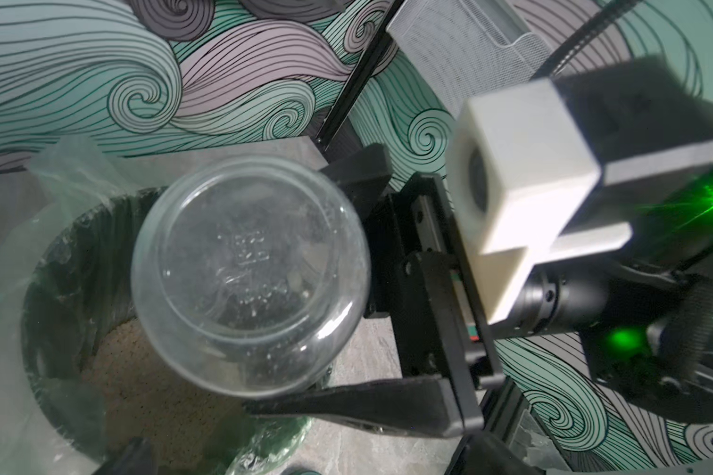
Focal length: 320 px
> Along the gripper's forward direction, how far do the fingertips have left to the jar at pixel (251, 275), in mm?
about 30 millimetres
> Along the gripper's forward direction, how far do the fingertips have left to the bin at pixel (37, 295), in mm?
about 90 millimetres
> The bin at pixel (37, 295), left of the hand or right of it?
left
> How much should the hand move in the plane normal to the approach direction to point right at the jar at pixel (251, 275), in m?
0.020 metres left and 0.038 metres up
